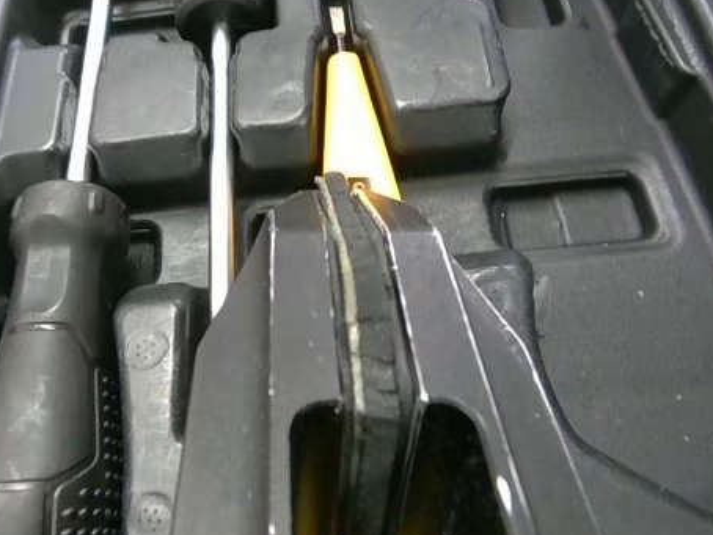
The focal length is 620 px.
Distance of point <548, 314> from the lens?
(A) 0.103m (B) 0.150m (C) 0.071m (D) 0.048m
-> (A)
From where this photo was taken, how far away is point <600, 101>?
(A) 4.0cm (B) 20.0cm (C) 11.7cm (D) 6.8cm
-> (C)
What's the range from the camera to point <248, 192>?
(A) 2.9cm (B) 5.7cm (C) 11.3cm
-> (C)
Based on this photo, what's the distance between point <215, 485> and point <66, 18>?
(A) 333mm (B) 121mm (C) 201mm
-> (B)
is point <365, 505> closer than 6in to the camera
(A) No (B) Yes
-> (B)
